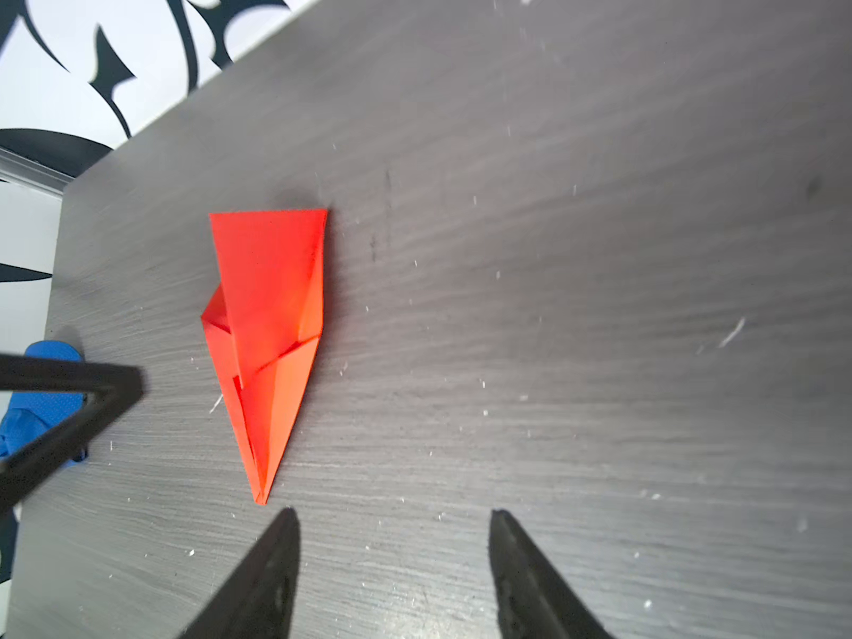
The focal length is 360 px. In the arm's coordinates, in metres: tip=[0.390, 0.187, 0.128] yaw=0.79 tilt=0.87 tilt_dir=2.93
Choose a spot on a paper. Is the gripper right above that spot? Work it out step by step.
Paper: pixel (262, 318)
Spot straight below the gripper: (507, 470)
Gap right in the image: about -0.145 m
Gap up in the image: about 0.086 m
Image right, in the arm's axes = (cos(yaw), sin(yaw)) = (cos(0.79), sin(0.79)) = (0.704, 0.710)
Image up, in the arm's axes = (-sin(yaw), cos(yaw)) = (-0.710, 0.704)
Move = gap right * image right + gap up * image up = -0.145 * (0.704, 0.710) + 0.086 * (-0.710, 0.704) = (-0.163, -0.042) m
Goal = tip + move = (0.390, 0.187) + (-0.163, -0.042) = (0.227, 0.145) m
Distance to move = sqrt((-0.163)^2 + (-0.042)^2) = 0.168 m
Lined up (within 0.02 m)? 0.168 >= 0.02, so no
